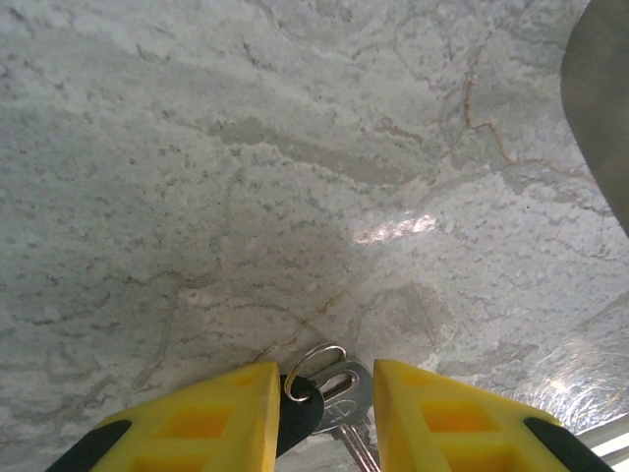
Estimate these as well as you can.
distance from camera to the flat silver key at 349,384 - 11 centimeters.
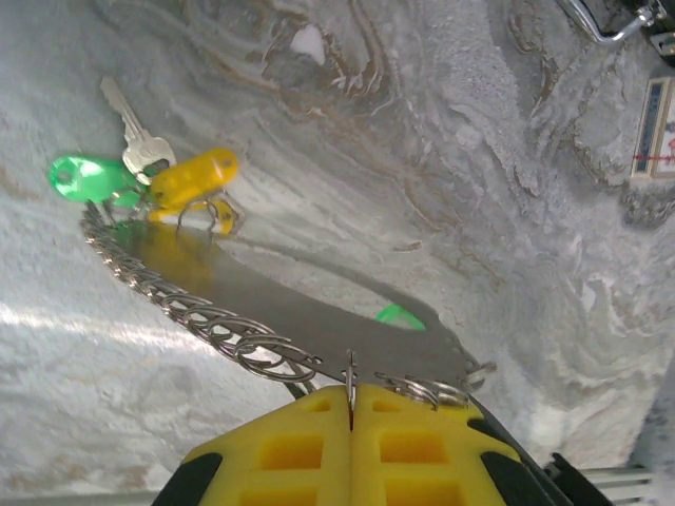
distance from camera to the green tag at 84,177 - 20 centimeters.
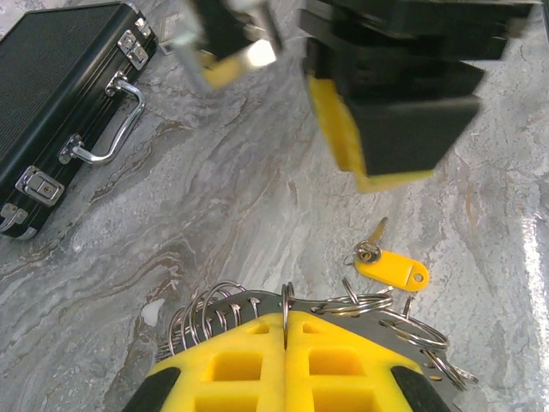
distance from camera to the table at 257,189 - 29 centimeters.
